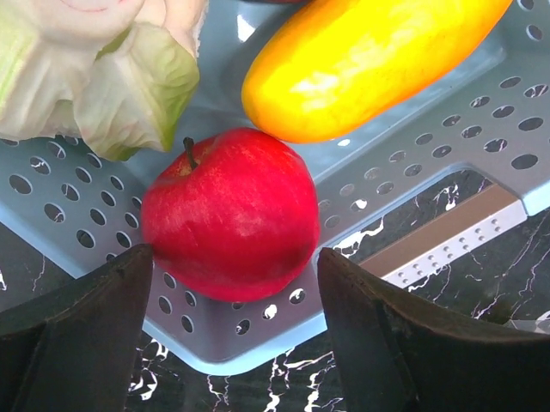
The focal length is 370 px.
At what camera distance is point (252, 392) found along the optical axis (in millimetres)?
303

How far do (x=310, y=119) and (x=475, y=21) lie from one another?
0.066 m

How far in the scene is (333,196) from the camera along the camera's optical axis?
0.656 feet

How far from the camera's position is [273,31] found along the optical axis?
17.4 cm

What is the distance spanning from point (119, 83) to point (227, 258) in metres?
0.069

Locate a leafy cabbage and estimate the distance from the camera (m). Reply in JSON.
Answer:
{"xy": [53, 69], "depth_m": 0.092}

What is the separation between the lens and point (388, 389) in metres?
0.082

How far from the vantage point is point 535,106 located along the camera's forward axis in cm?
16.6

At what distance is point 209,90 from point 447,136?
11.6cm

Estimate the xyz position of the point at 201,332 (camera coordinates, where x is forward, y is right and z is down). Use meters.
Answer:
(0.164, -0.033, 0.057)

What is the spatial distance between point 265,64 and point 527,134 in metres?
0.110

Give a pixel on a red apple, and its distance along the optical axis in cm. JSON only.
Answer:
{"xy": [230, 214], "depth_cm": 13.2}

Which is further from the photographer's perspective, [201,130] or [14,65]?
[201,130]

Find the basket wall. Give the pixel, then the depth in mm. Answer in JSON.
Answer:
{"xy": [413, 136], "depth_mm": 197}

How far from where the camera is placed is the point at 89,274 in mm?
104

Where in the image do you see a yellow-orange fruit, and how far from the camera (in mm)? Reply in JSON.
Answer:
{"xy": [362, 59], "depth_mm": 132}

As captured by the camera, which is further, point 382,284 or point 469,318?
point 382,284

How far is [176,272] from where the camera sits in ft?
0.471

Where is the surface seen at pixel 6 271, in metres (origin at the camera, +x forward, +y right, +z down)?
(0.215, -0.168, 0.041)

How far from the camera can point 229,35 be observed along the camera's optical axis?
171 mm
